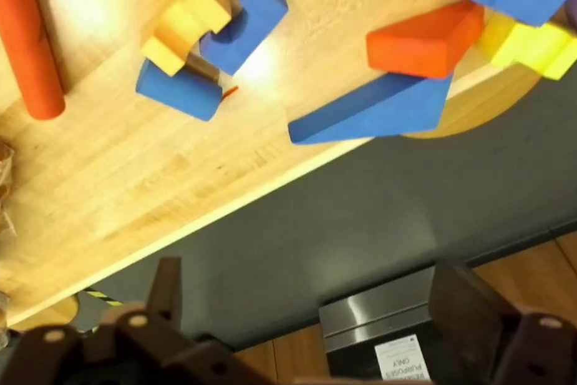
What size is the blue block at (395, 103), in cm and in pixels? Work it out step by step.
Real size ≈ 13.0 cm
Edge pixels: (310, 113), (446, 98)
Size in pixels = sqrt((446 - 310)^2 + (113 - 98)^2) = 137 px
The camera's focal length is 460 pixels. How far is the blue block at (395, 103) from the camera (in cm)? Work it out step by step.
Depth = focal length * real size / size in pixels = 460 * 13.0 / 137 = 43.6 cm
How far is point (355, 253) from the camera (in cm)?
234.0
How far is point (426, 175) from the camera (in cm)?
192.1
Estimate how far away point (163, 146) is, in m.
0.519
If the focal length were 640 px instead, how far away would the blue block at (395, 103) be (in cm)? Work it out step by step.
Depth = focal length * real size / size in pixels = 640 * 13.0 / 137 = 60.7 cm
